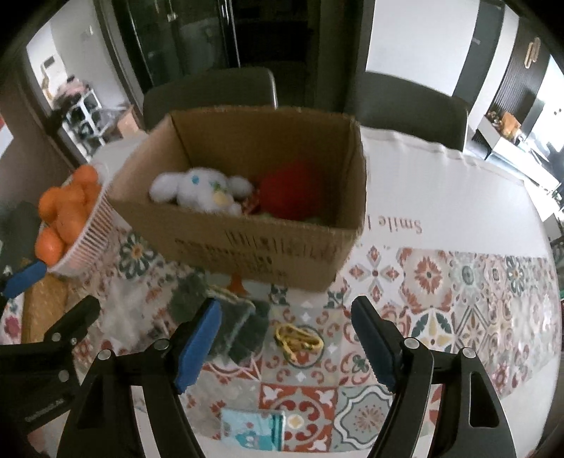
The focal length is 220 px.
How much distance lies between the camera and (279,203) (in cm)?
25.3

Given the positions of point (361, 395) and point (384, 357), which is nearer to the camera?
point (384, 357)

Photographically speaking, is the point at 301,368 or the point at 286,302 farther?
the point at 286,302

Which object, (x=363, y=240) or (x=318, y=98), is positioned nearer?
(x=363, y=240)

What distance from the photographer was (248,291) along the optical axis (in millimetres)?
274

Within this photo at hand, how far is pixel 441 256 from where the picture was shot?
28.4cm

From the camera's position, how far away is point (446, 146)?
0.432 meters

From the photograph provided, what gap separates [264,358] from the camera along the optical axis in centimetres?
23.6

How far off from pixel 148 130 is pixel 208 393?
631 mm

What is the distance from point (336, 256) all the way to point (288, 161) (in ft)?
0.537

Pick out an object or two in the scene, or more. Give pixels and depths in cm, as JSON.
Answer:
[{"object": "surface cloth", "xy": [441, 282], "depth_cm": 26.6}, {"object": "brown cardboard box", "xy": [247, 242], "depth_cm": 16.8}, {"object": "white plush", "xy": [201, 190], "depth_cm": 25.1}]

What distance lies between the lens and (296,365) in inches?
9.10

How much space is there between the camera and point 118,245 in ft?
1.016

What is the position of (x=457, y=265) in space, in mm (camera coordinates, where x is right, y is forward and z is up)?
(285, 276, -37)

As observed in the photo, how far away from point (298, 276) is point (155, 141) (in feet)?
0.769

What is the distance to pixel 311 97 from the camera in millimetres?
1306

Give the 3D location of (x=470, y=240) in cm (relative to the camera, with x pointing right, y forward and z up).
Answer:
(34.3, 29.4, 0.5)

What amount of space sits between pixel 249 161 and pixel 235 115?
74 mm
